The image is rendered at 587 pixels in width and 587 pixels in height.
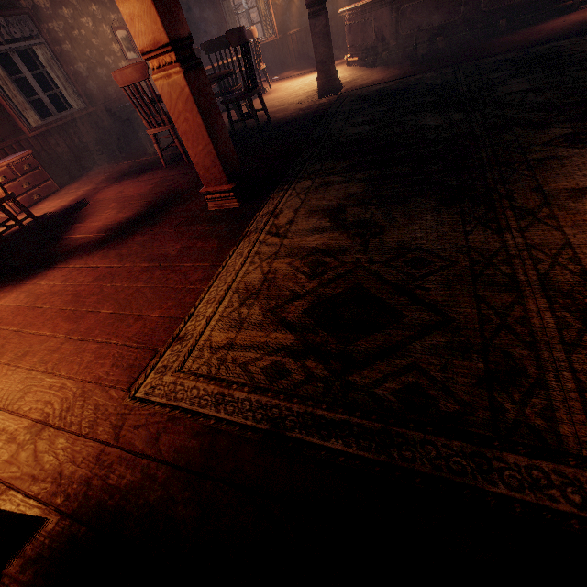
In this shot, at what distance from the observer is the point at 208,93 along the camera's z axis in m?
2.33

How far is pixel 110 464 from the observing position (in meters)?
1.20

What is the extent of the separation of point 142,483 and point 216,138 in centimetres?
242

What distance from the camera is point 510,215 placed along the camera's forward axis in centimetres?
164

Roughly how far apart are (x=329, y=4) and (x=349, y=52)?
2.32m

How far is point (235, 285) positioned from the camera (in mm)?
1831

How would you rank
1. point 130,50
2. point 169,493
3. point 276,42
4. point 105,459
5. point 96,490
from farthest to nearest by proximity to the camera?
1. point 276,42
2. point 130,50
3. point 105,459
4. point 96,490
5. point 169,493

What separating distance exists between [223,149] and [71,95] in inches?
232

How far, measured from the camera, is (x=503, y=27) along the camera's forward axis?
17.2ft

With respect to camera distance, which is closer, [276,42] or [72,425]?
[72,425]

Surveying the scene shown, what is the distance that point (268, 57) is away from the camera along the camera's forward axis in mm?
9047

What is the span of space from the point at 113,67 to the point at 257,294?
8336mm

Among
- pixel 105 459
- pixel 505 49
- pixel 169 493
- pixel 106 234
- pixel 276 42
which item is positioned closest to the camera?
pixel 169 493

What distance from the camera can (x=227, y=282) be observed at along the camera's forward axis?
6.17 feet

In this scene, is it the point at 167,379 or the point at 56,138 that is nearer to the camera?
the point at 167,379

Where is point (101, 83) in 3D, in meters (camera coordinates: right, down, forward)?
(-4.30, -4.69, 6.57)

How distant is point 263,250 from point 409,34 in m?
6.54

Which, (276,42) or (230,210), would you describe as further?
(276,42)

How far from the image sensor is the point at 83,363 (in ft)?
5.63

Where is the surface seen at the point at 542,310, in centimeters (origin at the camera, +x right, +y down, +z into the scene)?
(101, 7, 118)

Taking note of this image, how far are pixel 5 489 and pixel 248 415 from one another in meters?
1.11

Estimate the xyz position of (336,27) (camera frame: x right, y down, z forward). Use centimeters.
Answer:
(118, -735, 809)

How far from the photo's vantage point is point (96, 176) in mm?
5297
